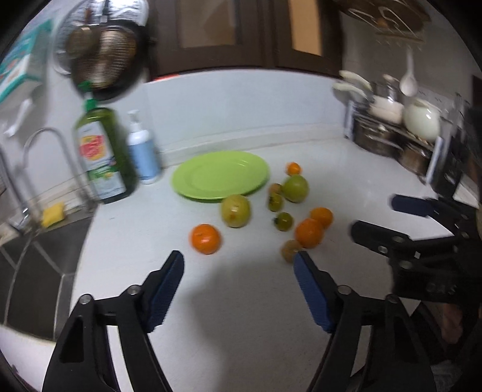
How far from the camera would you say the yellow-green fruit near (235, 210) is?
a: 26.3 centimetres
b: 17.9 centimetres
=> a
Tell me: the orange near (205, 239) or the spot at (337, 121), which is nearer the camera?
a: the spot at (337, 121)
b: the orange near (205, 239)
=> b
How much distance lies between the yellow-green fruit near (235, 210) and the spot at (250, 256), point to point?
a: 11.9 centimetres
b: 6.8 centimetres
=> b
What's the z-distance of the green plate near (219, 175) from the camera?
a: 83.7 centimetres
b: 42.2 centimetres
=> b
Can you tell how far the spot at (206, 271) is from the camera?
a: 32.6 centimetres
b: 22.8 centimetres
=> b
Check whether the distance from the camera to the spot at (188, 214) exceeds 10 centimetres.
a: Yes
b: No
=> a
